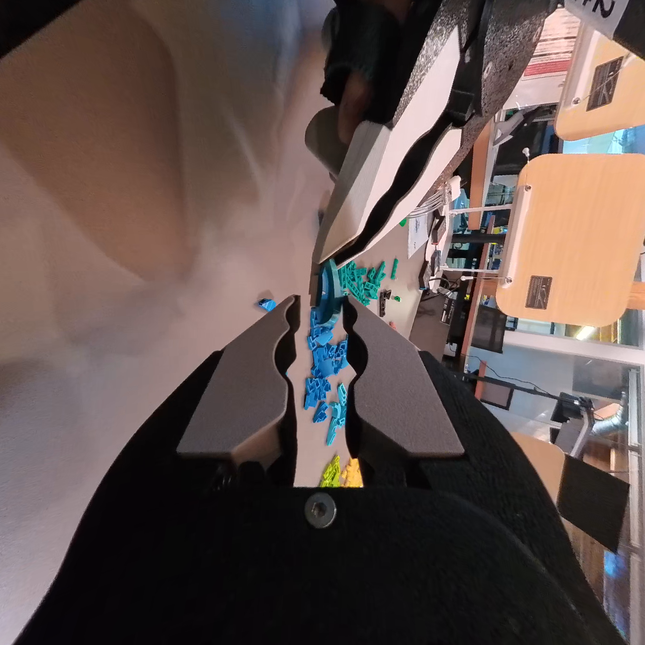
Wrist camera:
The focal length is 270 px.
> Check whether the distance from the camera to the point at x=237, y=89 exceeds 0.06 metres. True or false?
true
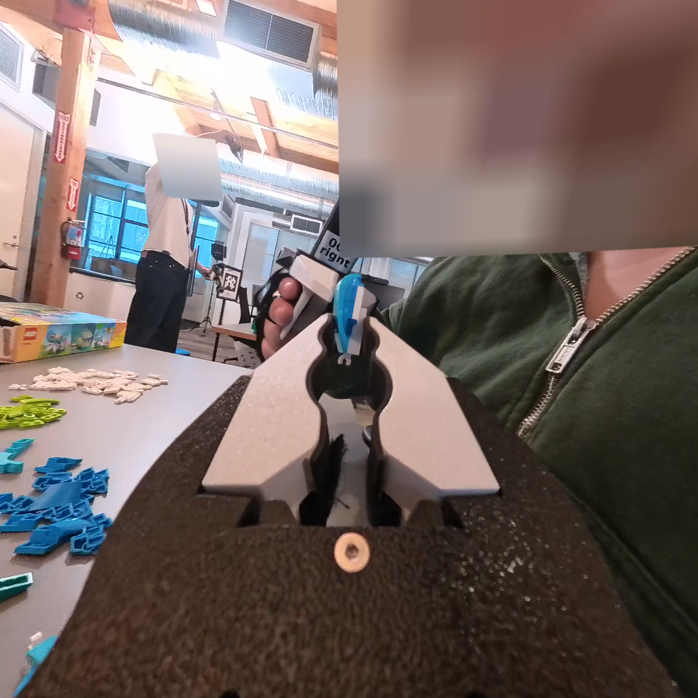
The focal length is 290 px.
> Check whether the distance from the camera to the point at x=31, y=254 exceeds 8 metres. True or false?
false
